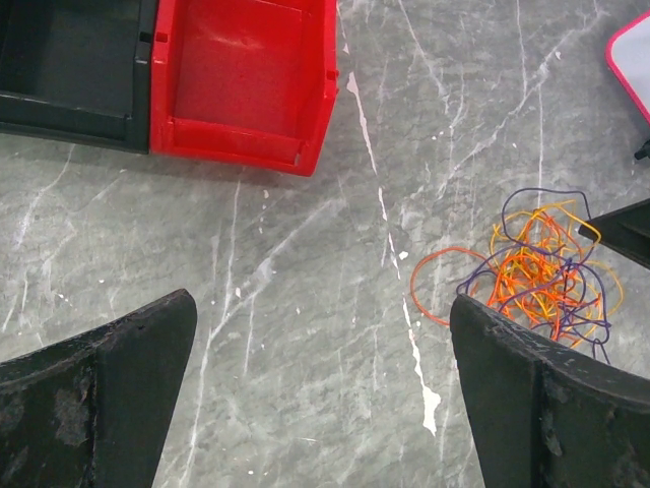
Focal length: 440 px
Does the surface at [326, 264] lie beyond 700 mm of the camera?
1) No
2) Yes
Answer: 1) No
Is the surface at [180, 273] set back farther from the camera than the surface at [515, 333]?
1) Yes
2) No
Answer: 1) Yes
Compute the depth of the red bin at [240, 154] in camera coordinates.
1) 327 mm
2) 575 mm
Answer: 1) 327 mm
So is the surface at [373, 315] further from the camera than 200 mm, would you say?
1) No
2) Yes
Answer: 2) Yes
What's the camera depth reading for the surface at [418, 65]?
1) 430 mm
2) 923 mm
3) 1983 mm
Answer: 1) 430 mm
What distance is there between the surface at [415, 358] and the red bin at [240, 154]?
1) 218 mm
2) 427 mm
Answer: 1) 218 mm
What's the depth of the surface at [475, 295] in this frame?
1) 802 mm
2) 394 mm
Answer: 2) 394 mm
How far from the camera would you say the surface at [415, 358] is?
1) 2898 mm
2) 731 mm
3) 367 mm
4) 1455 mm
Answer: 3) 367 mm
